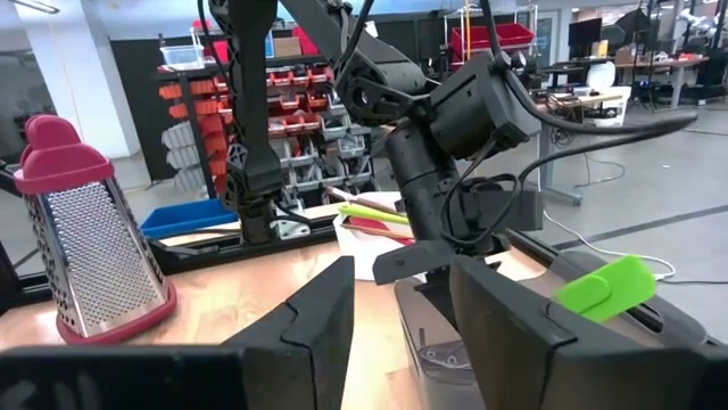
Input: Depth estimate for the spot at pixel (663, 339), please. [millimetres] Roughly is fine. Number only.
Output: 337
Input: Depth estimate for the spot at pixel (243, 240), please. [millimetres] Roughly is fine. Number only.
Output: 610
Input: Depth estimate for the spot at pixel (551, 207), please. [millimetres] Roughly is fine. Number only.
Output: 2754
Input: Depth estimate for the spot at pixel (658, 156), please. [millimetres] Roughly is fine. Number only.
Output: 3642
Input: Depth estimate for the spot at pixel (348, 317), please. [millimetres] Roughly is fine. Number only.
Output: 91
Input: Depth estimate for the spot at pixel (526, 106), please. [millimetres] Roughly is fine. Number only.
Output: 273
